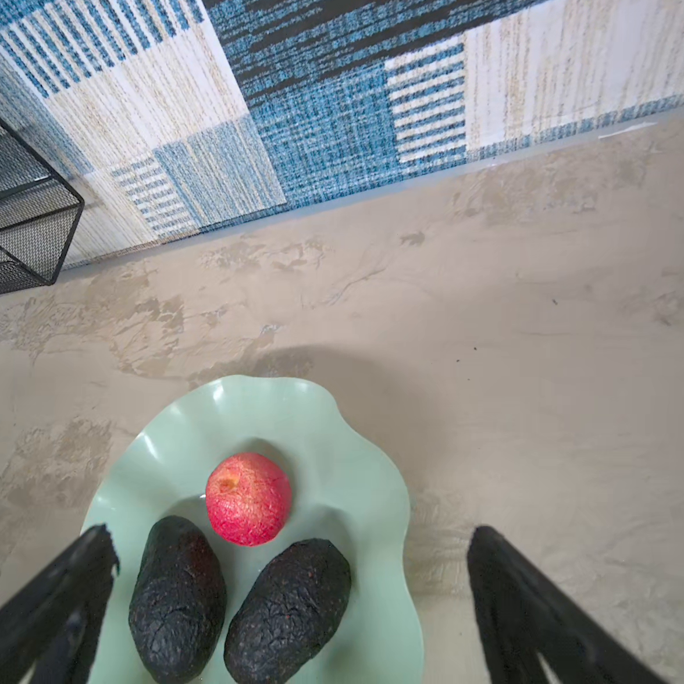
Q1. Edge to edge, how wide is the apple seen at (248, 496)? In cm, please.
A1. 5.9 cm

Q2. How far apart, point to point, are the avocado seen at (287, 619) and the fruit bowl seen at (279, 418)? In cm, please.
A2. 11.7 cm

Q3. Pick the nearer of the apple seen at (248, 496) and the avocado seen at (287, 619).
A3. the avocado

